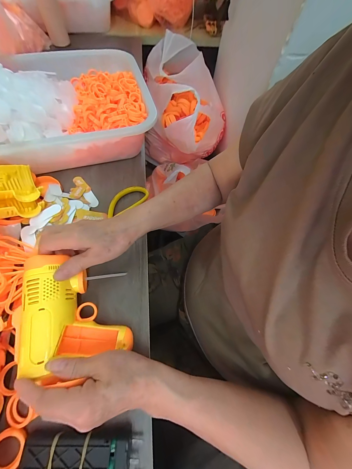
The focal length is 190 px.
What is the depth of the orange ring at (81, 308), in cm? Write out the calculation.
Edges: (76, 312), (97, 312)
Real size ≈ 2.8 cm
Size in the image = 97 - 76 = 21 px
Depth = focal length * real size / size in the image = 190 * 2.8 / 21 = 25.3 cm
